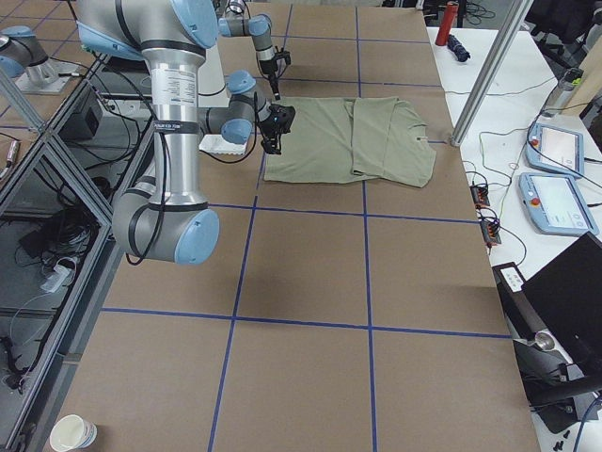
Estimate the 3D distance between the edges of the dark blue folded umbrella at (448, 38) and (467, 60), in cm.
21.1
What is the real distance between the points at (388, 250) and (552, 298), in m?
0.455
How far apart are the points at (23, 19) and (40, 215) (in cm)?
117.8
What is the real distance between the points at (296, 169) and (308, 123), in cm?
28.2
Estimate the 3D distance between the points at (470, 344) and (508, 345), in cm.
10.4
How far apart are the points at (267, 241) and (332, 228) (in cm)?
22.8
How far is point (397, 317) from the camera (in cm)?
102.4
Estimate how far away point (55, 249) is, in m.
1.946
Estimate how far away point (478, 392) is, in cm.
90.8
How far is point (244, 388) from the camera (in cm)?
91.3
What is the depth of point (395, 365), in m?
0.947
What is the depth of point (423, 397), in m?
0.901
